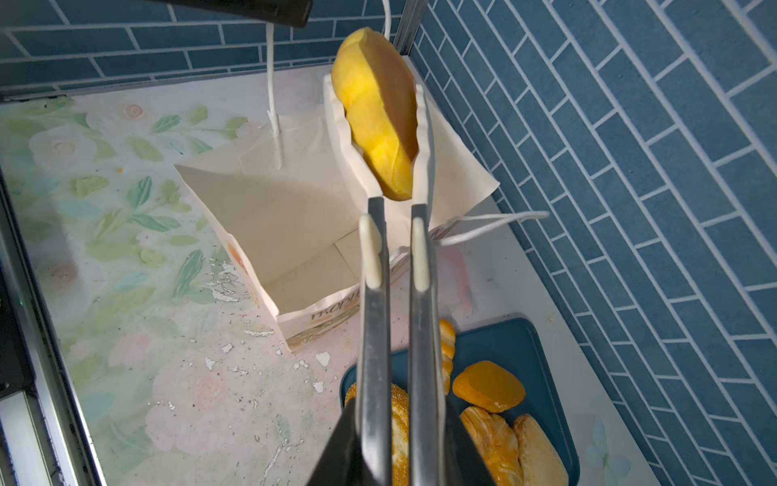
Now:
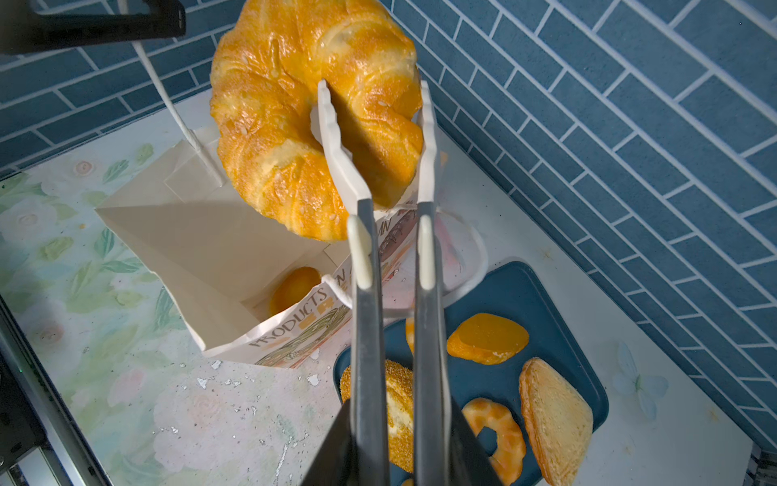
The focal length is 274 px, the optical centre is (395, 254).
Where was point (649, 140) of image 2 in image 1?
[669, 249]
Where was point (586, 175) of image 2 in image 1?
[604, 259]
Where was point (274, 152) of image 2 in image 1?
moved
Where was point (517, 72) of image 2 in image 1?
[568, 152]
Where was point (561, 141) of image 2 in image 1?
[589, 223]
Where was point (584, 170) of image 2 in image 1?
[603, 255]
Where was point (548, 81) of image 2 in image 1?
[593, 170]
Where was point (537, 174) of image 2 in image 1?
[558, 243]
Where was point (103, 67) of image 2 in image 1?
[181, 21]
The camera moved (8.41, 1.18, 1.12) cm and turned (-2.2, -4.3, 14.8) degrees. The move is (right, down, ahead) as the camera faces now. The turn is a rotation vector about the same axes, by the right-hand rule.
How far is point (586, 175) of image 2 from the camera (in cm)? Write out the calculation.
Match in image 1: (604, 259)
Lens distortion: small
Corrected for the turn = (604, 259) rotated by (2.2, 4.3, -14.8) degrees = (632, 189)
Parallax in x = 632 - 586 = 46 px
Pixels from centre = 632 - 395 = 237 px
Depth = (focal length × move right - pixels from centre × move ahead) / parallax = (274 × 8.41 - 237 × 1.12) / 46 = (2304.34 - 265.44) / 46 = 2038.9 / 46 = 44.3 cm
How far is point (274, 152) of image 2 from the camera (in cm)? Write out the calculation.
Match in image 1: it moved, so can't triangulate
Estimated depth ≈ 13.6 cm
